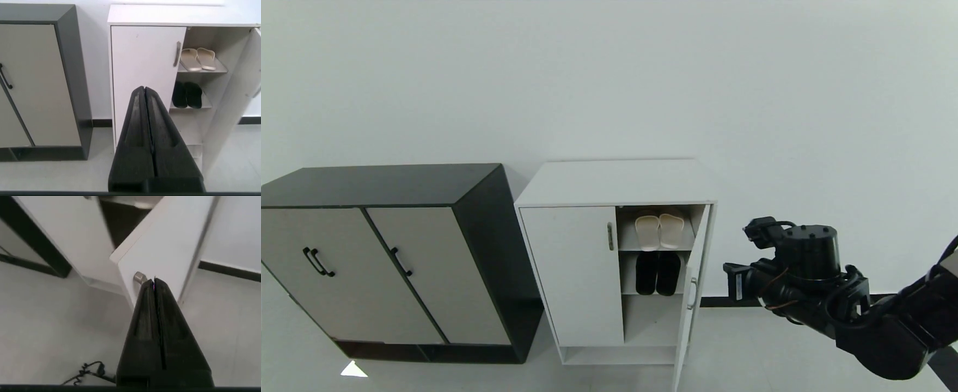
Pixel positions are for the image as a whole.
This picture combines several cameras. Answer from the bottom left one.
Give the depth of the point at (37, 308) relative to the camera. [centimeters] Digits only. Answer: 106.4
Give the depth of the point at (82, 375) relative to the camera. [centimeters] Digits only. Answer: 88.2
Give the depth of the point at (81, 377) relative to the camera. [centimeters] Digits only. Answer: 88.8
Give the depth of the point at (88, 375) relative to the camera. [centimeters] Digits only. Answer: 88.5
